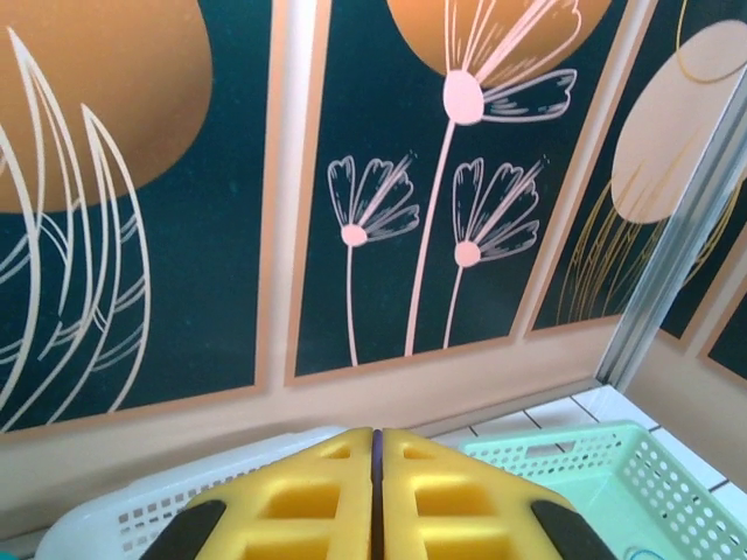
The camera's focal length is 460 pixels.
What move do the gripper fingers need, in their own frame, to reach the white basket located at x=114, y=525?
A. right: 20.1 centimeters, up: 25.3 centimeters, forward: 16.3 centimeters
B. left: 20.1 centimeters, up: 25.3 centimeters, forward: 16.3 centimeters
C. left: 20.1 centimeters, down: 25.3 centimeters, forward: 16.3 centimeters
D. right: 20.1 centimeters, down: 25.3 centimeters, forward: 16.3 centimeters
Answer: C.
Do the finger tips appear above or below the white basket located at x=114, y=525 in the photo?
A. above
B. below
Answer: A.
